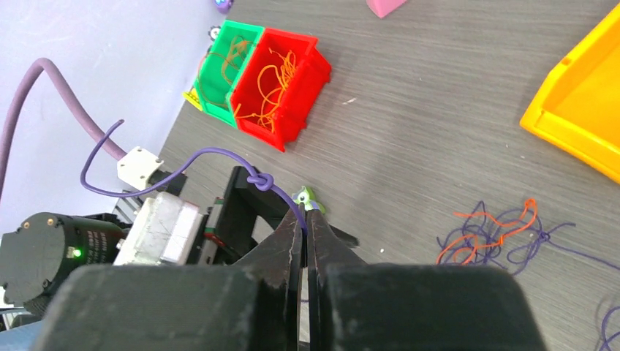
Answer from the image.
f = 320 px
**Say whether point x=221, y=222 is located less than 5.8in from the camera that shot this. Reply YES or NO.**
NO

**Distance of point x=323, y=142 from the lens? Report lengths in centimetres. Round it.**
I'd say 52cm.

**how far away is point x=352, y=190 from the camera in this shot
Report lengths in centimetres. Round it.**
47cm, roughly.

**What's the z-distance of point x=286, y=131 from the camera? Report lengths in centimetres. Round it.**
52cm or so.

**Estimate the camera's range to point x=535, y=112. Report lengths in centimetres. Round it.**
33cm from the camera.

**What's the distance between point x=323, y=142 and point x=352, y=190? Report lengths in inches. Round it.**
About 4in, straight-line.

